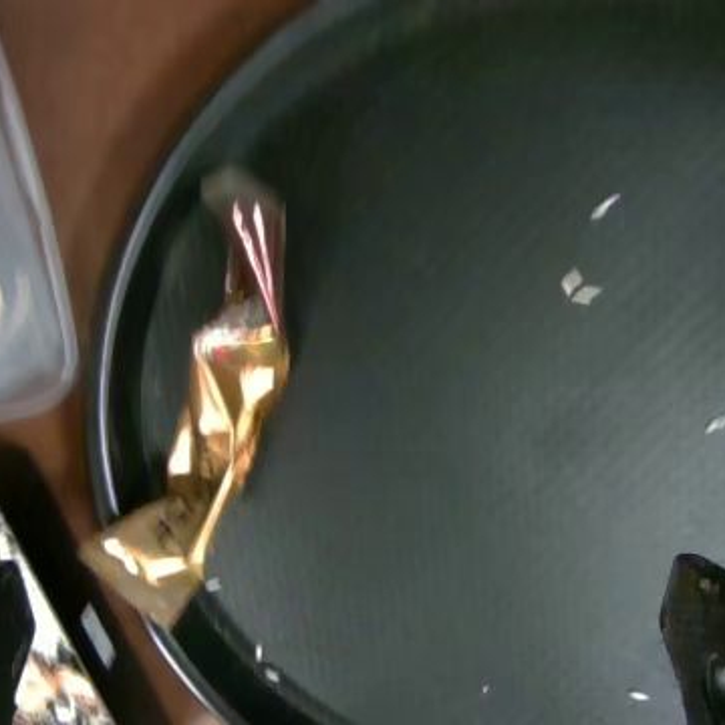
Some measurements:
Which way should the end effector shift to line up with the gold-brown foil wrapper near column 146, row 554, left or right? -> It's left for the gold-brown foil wrapper near column 146, row 554.
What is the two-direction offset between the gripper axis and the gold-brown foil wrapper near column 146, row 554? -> It's 7.9 cm to the left and 10.4 cm down in the gripper's frame.
